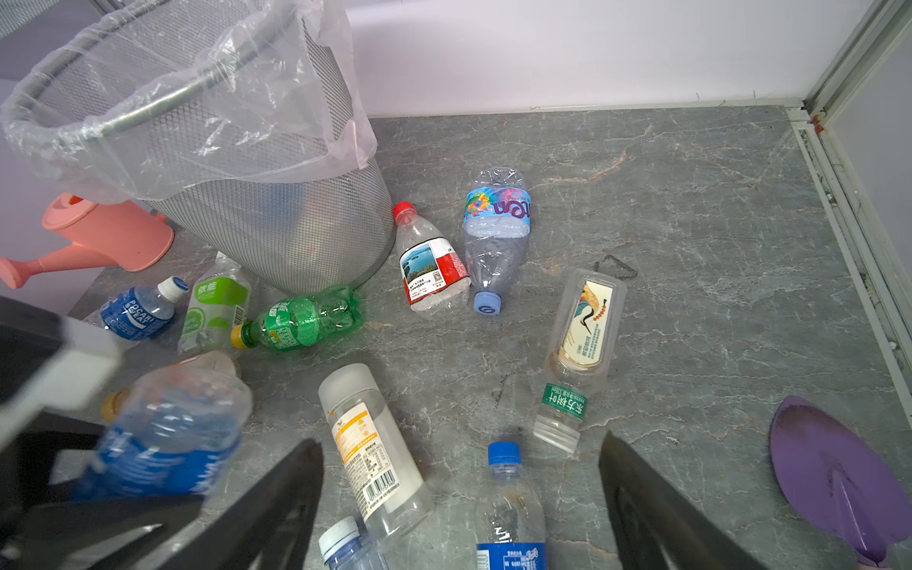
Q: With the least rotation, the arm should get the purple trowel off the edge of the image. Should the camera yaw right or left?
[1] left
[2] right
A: [1] left
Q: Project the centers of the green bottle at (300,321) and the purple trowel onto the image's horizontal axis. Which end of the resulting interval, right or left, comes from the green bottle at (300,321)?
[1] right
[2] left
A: [2] left
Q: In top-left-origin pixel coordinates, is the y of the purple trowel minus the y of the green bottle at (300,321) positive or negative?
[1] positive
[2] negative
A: [1] positive
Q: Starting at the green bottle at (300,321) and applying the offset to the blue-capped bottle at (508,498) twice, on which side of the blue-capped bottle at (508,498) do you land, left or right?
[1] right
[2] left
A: [1] right
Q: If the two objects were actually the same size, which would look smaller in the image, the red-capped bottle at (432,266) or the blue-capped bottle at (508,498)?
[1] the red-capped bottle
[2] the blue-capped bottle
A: [1] the red-capped bottle
